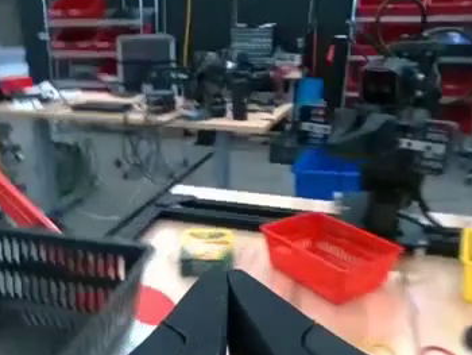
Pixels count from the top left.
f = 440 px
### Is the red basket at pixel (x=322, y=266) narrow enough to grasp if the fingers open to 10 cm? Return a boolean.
false

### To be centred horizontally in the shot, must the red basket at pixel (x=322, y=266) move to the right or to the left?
left

